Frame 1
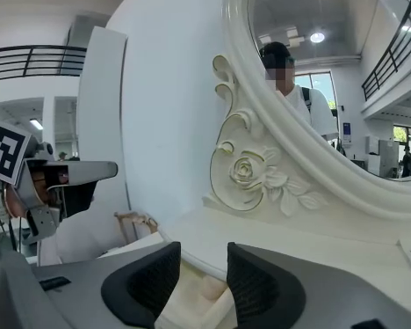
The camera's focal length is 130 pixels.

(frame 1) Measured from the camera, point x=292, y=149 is 0.171 m away.
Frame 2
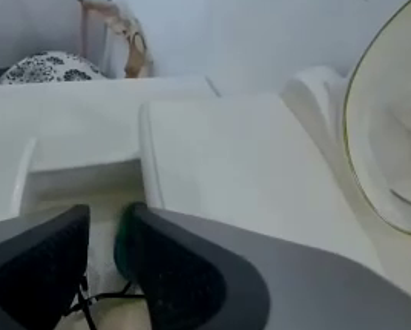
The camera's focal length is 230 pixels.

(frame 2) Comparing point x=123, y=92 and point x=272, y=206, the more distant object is point x=123, y=92.
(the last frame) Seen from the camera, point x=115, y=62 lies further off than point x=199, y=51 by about 0.295 m.
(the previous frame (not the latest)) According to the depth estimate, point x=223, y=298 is 0.101 m from the camera.
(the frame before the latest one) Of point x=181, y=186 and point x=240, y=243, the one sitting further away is point x=181, y=186.
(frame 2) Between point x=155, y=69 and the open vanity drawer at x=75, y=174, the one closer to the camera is the open vanity drawer at x=75, y=174.
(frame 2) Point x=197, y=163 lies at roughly 0.137 m from the camera.
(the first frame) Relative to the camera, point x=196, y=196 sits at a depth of 0.384 m.
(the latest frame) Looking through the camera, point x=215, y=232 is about 0.099 m away.
